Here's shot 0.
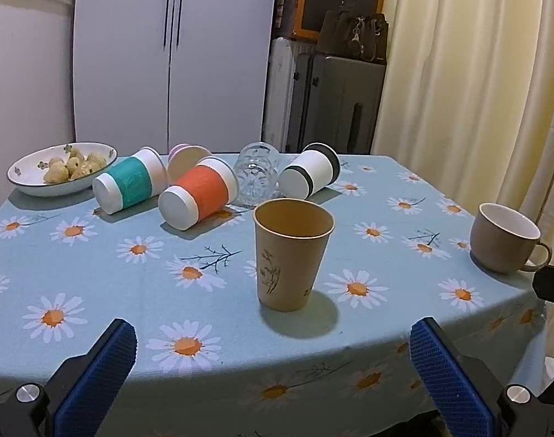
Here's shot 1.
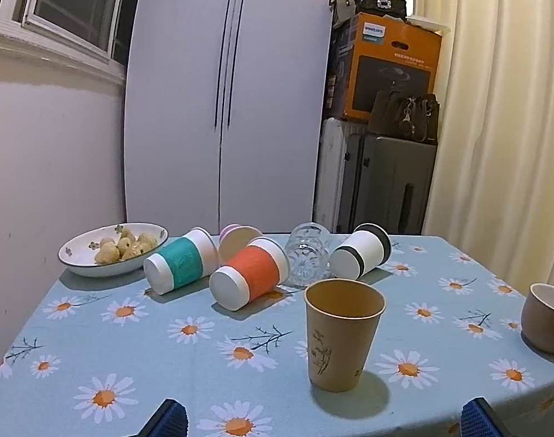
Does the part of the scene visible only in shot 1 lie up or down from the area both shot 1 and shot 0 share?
up

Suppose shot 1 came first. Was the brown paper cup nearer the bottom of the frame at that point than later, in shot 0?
yes

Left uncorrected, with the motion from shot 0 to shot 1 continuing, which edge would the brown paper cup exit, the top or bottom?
bottom

